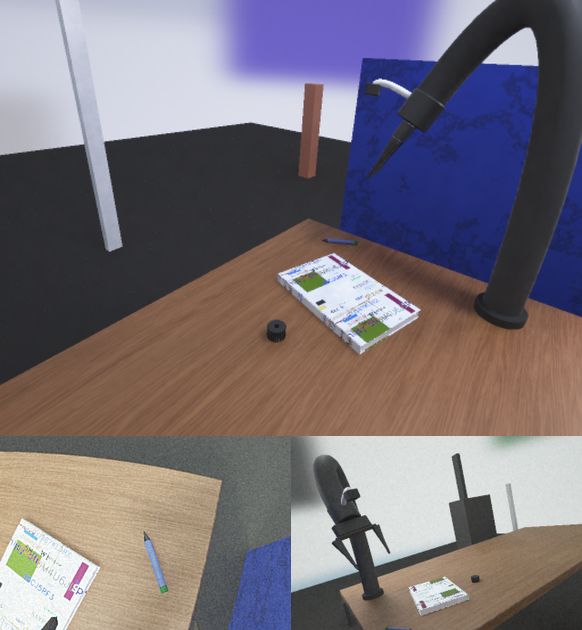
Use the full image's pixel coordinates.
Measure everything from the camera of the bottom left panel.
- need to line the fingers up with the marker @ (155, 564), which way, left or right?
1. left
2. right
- 2
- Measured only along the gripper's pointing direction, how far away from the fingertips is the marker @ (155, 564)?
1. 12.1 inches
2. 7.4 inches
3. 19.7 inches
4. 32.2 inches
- 2
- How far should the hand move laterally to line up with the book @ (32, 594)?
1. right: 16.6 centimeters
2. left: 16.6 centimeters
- 2
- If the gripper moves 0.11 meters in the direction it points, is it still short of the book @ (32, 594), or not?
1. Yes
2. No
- 1
